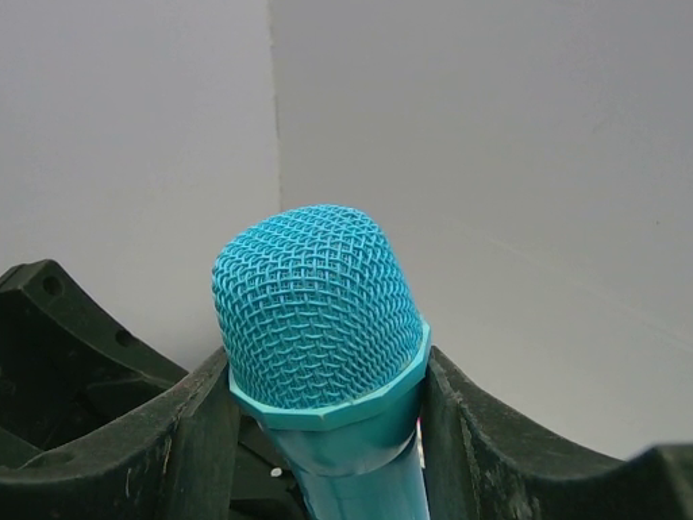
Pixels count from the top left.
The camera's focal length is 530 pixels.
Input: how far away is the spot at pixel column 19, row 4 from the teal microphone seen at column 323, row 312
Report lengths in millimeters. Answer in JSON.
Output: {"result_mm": 426}
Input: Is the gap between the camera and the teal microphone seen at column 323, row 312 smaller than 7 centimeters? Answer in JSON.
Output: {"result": false}
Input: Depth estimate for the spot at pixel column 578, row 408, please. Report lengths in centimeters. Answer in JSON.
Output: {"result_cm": 45.0}
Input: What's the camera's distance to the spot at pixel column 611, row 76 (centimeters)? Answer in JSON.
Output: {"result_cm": 34.0}
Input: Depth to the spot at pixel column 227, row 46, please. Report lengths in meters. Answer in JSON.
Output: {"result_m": 0.529}
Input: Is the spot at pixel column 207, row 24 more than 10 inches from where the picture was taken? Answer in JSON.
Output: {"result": true}
